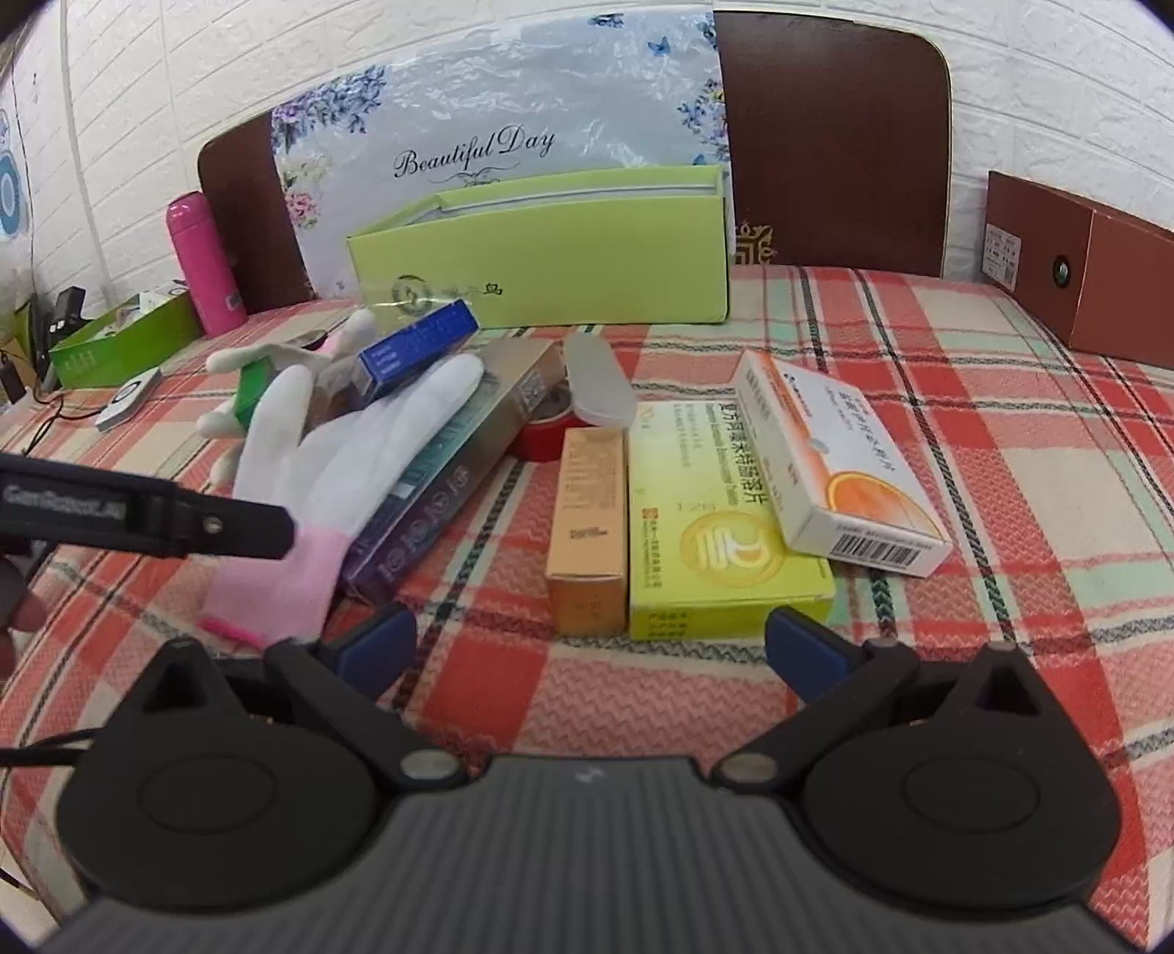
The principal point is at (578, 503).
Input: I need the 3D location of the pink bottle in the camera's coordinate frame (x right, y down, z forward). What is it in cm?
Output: (-47.0, -20.8, 56.4)
